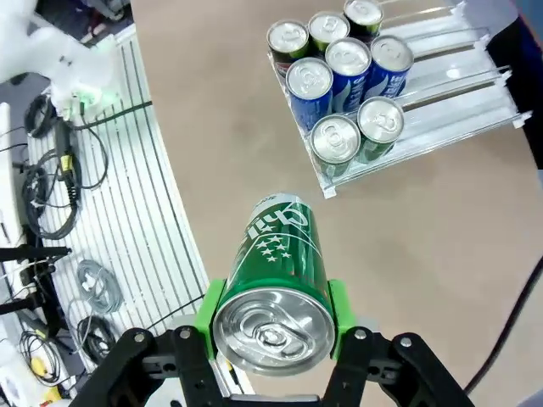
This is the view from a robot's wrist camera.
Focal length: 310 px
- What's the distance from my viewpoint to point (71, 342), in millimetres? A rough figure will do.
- 671 millimeters
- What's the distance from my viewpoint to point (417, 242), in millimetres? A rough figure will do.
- 415 millimeters
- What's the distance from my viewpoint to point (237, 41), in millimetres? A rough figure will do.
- 476 millimeters
